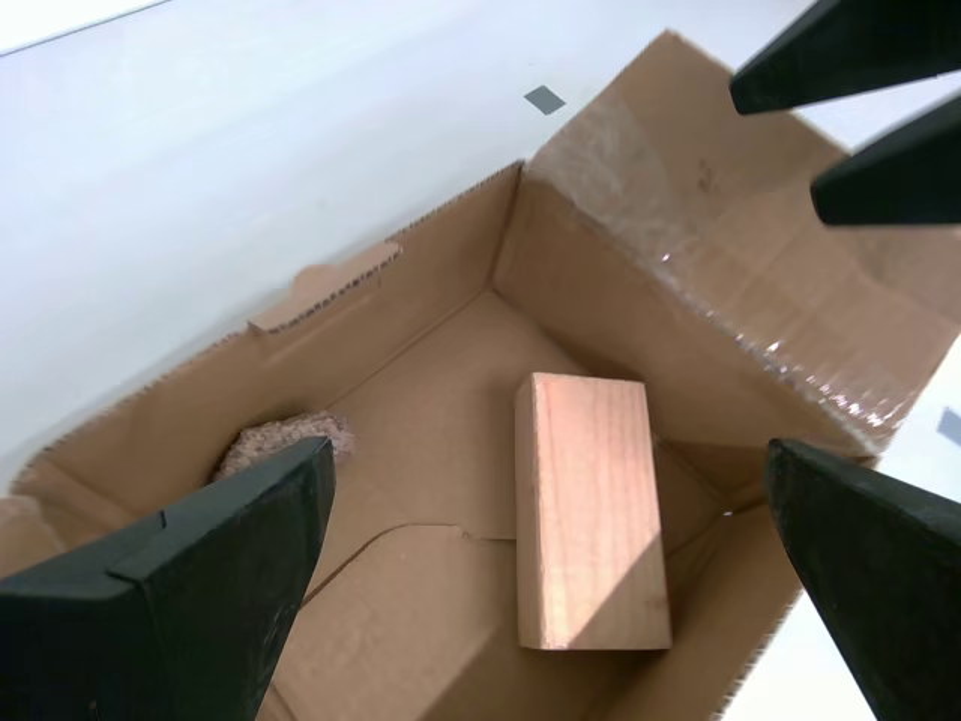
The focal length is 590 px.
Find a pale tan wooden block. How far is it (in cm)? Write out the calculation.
Pixel: (592, 586)
Edges: (589, 379), (595, 648)
Span in the image = sqrt((595 - 589)^2 + (648 - 379)^2) = 269 px
Actual span ≈ 12.2 cm
Distance = focal length * actual span / span in the image = 590 * 12.2 / 269 = 26.8 cm
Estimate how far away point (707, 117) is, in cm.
23.8
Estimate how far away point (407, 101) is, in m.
0.437
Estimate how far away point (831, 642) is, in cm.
31.2
